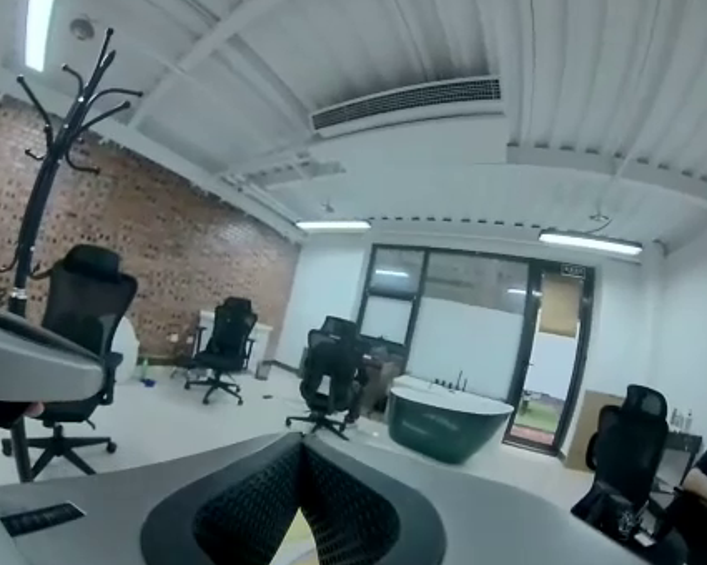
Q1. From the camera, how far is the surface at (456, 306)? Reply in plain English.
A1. 516 centimeters.

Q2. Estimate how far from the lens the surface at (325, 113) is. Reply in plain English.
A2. Maybe 242 centimeters.

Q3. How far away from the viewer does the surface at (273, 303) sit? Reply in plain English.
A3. Maybe 589 centimeters.

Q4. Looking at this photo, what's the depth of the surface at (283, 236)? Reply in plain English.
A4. Close to 598 centimeters.

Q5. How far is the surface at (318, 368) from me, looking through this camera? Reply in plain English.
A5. About 280 centimeters.

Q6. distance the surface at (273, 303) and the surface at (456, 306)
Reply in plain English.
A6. About 413 centimeters, straight-line.

